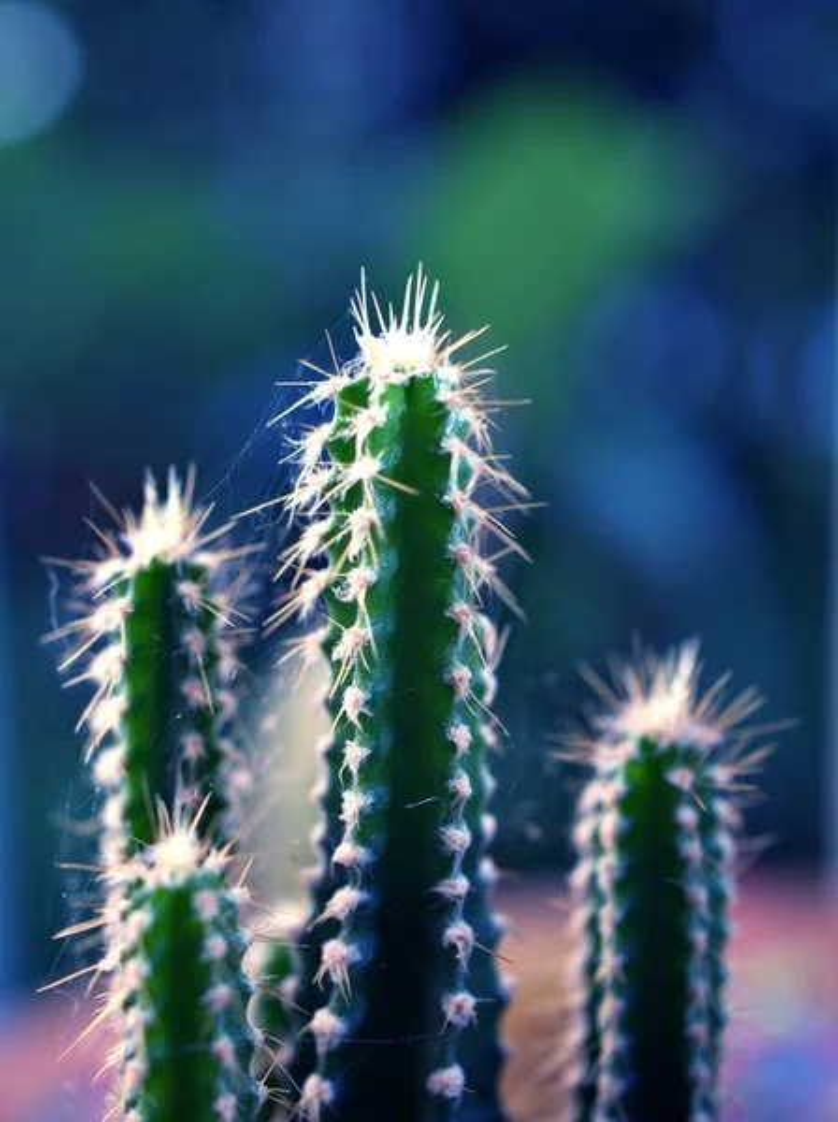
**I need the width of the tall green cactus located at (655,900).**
In reality, the tall green cactus located at (655,900) is 2.5 centimeters wide.

